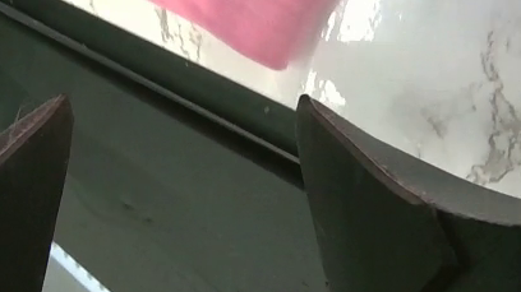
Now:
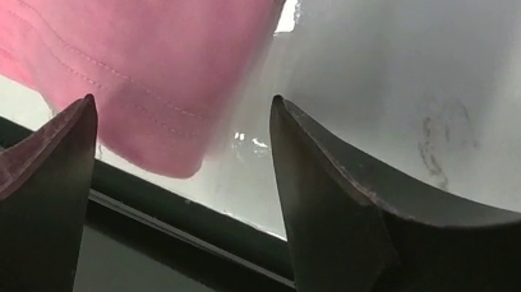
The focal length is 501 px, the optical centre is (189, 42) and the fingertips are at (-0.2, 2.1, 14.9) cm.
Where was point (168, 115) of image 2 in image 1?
[268, 12]
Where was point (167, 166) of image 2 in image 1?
[262, 54]
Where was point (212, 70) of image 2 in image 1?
out of view
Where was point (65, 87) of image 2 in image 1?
out of view
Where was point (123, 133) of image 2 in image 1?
[228, 24]
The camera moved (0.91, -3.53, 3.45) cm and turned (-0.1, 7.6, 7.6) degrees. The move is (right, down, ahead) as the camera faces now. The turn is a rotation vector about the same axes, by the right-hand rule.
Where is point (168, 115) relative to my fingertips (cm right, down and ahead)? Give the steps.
Match in image 1: (268, 12)
Lens distortion: small
With the camera's turn undone = (268, 12) rotated by (0.1, -7.6, -7.6) degrees = (196, 6)
Parallax in y = 6 − 115 = -109 px
Pixels from centre = 6 − 42 = -36 px
Depth = (focal length × move down − pixels from centre × move ahead) ÷ parallax = (501 × (-3.53) − (-36) × 3.45) ÷ (-109) = (-1768.53 − (-124.2)) ÷ (-109) = -1644.33 ÷ (-109) = 15.1 cm
Right of the camera = (x − centre x) × depth ÷ focal length = (168 − 189) × 15.1 ÷ 501 = -0.6 cm
Down from the camera = (y − centre y) × depth ÷ focal length = (115 − 42) × 15.1 ÷ 501 = 2.2 cm
Offset = (right, down, depth) − fingertips = (-0.6, 2.2, 15.1) − (-0.2, 2.1, 14.9) = (-0.4, 0.1, 0.2) cm
Between the fingers? yes
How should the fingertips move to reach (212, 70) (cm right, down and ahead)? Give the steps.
Match in image 1: out of view, so can't triangulate
Depth by eye ≈ 15.4 cm
Right of the camera = (x − centre x) × depth ÷ focal length = (212 − 189) × 15.4 ÷ 501 = 0.7 cm
Down from the camera = (y − centre y) × depth ÷ focal length = (70 − 42) × 15.4 ÷ 501 = 0.9 cm
Offset = (right, down, depth) − fingertips = (0.7, 0.9, 15.4) − (-0.2, 2.1, 14.9) = (0.9, -1.2, 0.5) cm
Between the fingers? maybe
